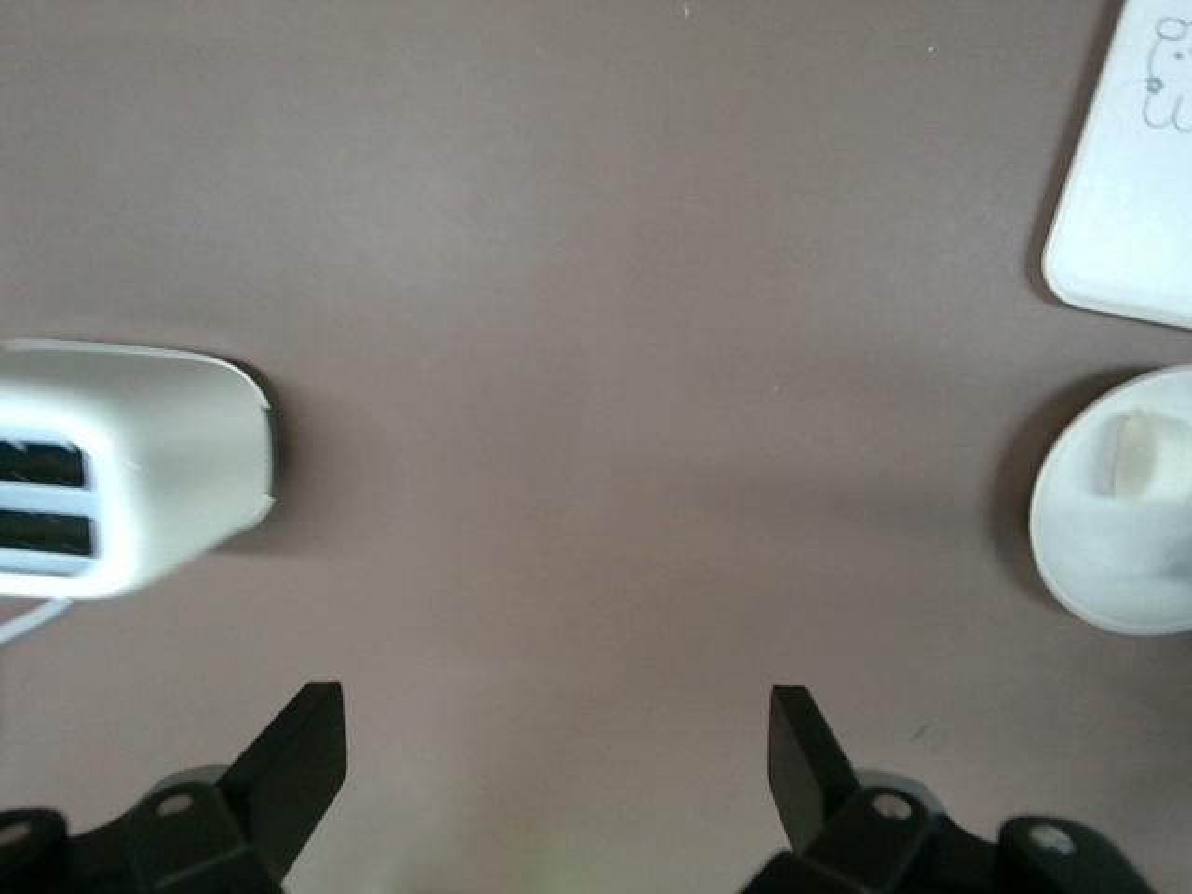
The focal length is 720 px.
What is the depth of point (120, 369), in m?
0.472
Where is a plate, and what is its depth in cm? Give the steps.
Pixel: (1118, 567)
Opposite edges: (1110, 392), (1110, 630)
Size in pixels = 630 - 392 = 238 px
Physical size ≈ 18.2 cm
Depth = focal length · physical size / size in pixels = 720 · 18.2 / 238 = 55.1 cm
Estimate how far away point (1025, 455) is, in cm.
53.7
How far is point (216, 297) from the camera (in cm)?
53.4
